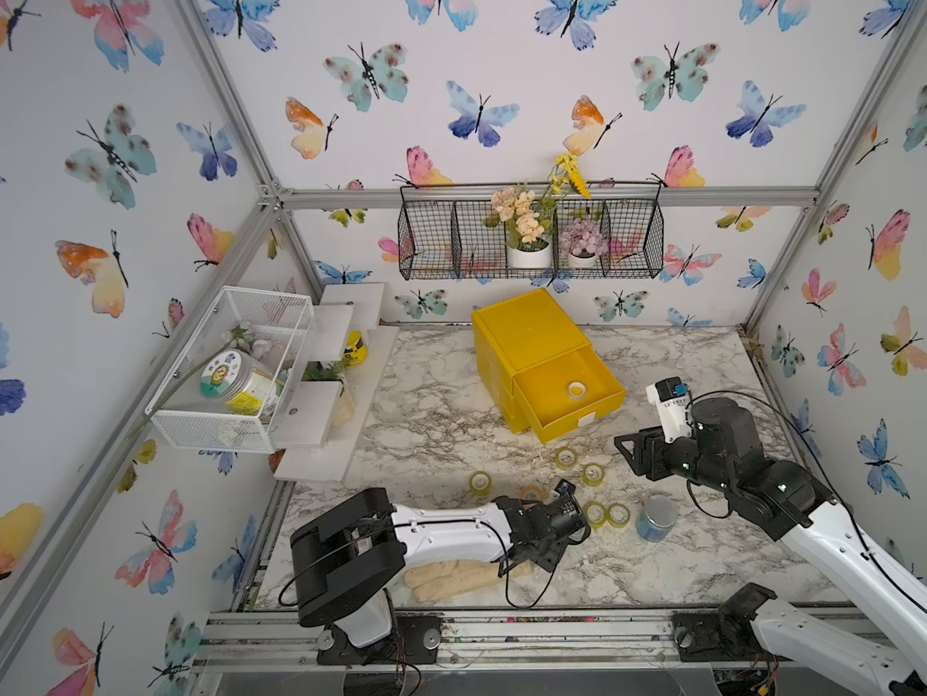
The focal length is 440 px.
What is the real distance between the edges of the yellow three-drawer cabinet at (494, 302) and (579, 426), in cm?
34.5
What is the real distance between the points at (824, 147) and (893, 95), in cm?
12.7
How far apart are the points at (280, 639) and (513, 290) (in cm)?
79.7
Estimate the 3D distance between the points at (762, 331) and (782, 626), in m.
0.85
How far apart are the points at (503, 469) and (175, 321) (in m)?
0.66
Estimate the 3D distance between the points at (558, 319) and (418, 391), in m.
0.40
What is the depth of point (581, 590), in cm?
81.1
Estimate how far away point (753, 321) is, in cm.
123.7
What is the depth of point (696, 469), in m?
0.60
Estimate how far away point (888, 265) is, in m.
0.79
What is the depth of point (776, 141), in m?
0.89
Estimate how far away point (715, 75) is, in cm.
79.6
